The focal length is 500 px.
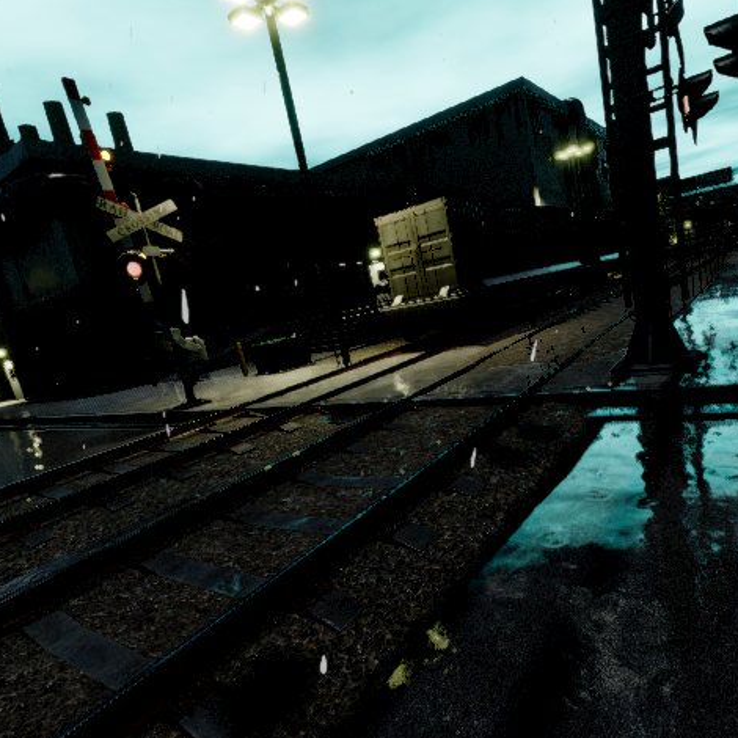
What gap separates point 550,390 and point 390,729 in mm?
5416

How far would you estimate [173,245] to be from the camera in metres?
27.6

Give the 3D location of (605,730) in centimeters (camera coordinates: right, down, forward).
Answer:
(102, 157, 200)

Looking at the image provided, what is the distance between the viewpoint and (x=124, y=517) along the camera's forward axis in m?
6.30

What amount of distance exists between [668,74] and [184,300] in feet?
25.2

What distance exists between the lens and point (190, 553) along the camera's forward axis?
15.2 feet

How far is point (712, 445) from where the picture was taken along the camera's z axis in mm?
4565

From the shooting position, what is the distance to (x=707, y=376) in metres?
5.98

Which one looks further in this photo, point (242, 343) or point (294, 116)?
point (242, 343)

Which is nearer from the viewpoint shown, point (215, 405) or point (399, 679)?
point (399, 679)

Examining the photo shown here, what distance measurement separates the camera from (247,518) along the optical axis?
5.09m

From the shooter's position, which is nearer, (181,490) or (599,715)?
(599,715)

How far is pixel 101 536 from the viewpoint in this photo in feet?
19.4

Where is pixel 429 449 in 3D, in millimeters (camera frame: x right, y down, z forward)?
(746, 987, 5999)

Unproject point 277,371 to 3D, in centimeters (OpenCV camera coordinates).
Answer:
(-299, 12, 1712)

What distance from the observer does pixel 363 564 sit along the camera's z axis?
3667mm

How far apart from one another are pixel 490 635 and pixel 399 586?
30.8 inches

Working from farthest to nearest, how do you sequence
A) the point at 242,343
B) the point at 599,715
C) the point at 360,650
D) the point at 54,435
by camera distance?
the point at 242,343, the point at 54,435, the point at 360,650, the point at 599,715

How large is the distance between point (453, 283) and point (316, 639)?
1262cm

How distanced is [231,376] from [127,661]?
17012mm

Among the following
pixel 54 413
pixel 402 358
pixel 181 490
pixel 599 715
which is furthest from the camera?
pixel 54 413

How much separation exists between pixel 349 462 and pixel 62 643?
3307mm

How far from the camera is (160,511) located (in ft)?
20.8
